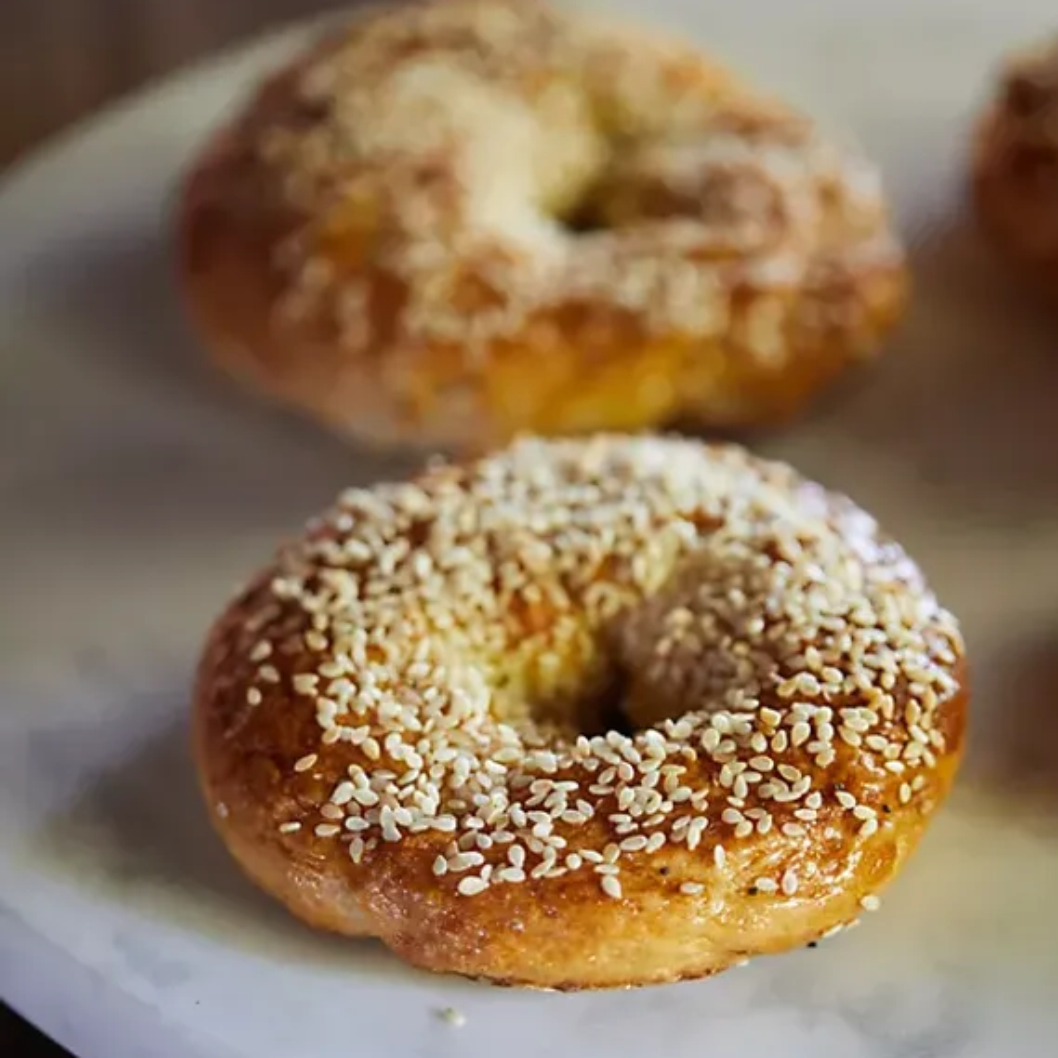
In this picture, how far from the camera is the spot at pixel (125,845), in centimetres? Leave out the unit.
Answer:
42.0
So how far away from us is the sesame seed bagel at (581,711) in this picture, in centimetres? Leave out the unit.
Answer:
43.2
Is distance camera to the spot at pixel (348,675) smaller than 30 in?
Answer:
yes
